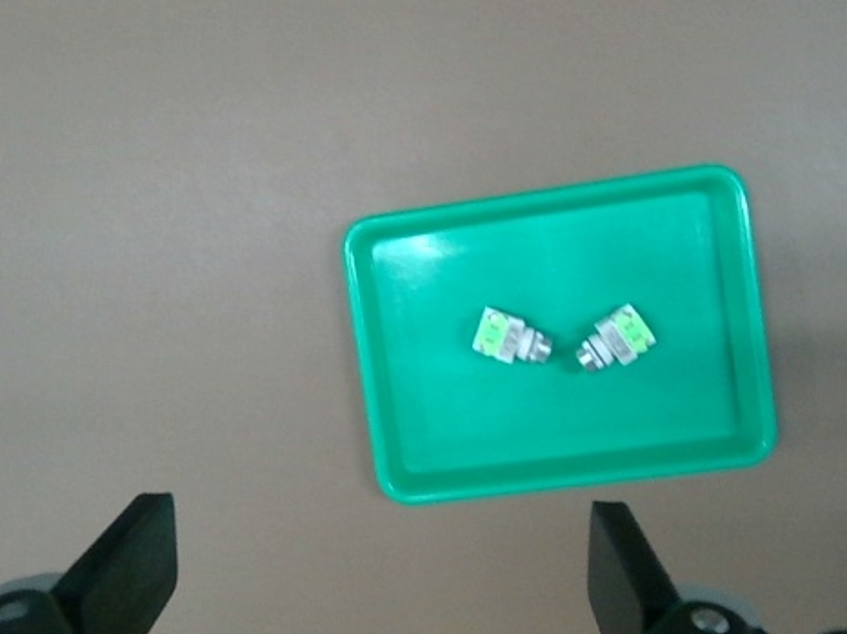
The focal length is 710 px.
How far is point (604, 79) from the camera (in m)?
0.601
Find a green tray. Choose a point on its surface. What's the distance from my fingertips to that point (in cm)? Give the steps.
Where the fingertips would meet: pixel (383, 542), depth ~ 16.4 cm
Green tray: pixel (468, 424), depth ~ 62.7 cm
Ahead = object depth - fingertip depth = 62.7 - 16.4 = 46.3 cm
Right of the fingertips ~ 4.6 cm
Down from the fingertips ~ 6.9 cm
Total distance = sqrt(ahead**2 + right**2 + down**2) = sqrt(46.3**2 + 4.6**2 + 6.9**2) = 47.0 cm
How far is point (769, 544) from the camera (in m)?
0.610
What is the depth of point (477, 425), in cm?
62.7
